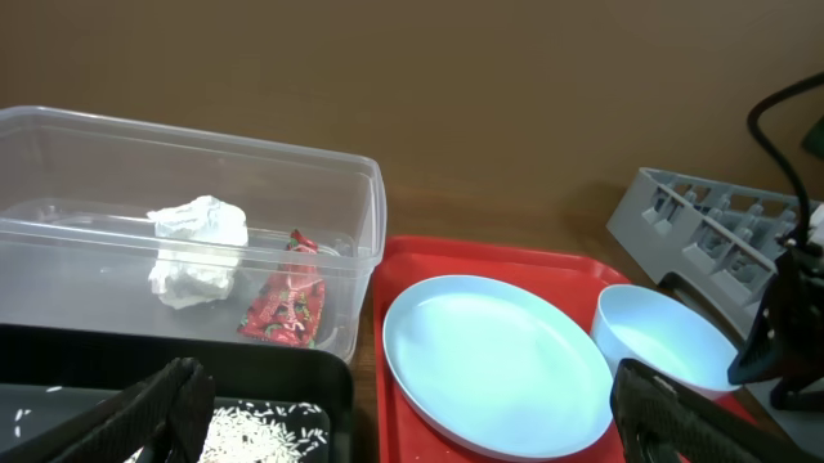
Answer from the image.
Sideways distance, fingertips to the plate located at column 498, row 367? Answer in a sentence. -> Compared with the fingertips, the plate located at column 498, row 367 sits off to the side by 7.0 centimetres right.
Operator question: is the red wrapper on the right of the gripper? (Y/N) -> N.
Measured only along the gripper's pointing direction, how far away from the fingertips is the red wrapper? Answer in a sentence. -> The forward distance from the fingertips along the gripper's axis to the red wrapper is 18.6 centimetres.
How much further along its pointing direction must the tool tip go to reach the level of the tissue located at column 193, row 275? Answer in a sentence. -> The gripper's remaining advance to be level with the tissue located at column 193, row 275 is 20.0 centimetres.
I need to line up with the tissue located at column 193, row 275. How far sideways? Answer in a sentence. -> The lateral move that lines the hand up with the tissue located at column 193, row 275 is 16.8 centimetres left.
How deep is the plate located at column 498, row 367 relative to the fingertips, in the gripper's pointing direction? Answer in a sentence. -> The gripper's remaining advance to be level with the plate located at column 498, row 367 is 18.7 centimetres.
